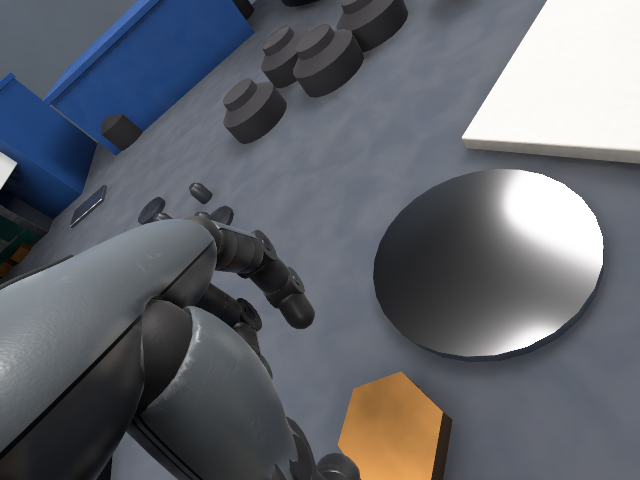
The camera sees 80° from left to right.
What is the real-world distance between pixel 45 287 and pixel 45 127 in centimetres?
122.5

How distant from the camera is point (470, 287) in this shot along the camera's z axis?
251 millimetres

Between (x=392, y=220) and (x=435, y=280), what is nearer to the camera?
(x=435, y=280)

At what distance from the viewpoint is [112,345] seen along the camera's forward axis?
0.218 ft

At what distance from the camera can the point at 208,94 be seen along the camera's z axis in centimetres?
85.7

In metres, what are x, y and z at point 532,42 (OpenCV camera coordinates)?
(0.186, -0.173, 0.333)

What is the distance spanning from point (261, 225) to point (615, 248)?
0.33m

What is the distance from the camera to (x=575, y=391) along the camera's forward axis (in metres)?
0.20

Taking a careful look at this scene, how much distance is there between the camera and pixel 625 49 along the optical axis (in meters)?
0.27

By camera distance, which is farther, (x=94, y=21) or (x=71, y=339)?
(x=94, y=21)

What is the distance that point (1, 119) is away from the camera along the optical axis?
89.4cm

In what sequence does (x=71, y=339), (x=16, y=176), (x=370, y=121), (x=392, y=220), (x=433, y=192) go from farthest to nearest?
(x=16, y=176), (x=370, y=121), (x=392, y=220), (x=433, y=192), (x=71, y=339)

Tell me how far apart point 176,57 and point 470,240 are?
90.2 cm

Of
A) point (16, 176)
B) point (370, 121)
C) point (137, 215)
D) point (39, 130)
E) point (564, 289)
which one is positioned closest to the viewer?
point (564, 289)

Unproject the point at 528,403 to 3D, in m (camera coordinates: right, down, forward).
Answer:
(0.113, 0.089, 0.206)

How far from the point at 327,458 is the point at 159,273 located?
0.09 metres

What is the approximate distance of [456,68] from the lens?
16.13 inches

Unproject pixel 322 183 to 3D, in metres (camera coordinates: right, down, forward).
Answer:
(0.003, -0.063, 0.425)

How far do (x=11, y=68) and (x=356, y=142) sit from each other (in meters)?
1.77

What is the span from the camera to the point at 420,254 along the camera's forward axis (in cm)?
28.7

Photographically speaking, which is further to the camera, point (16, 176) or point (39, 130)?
point (39, 130)

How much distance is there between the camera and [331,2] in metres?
0.75

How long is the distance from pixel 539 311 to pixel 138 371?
220 mm
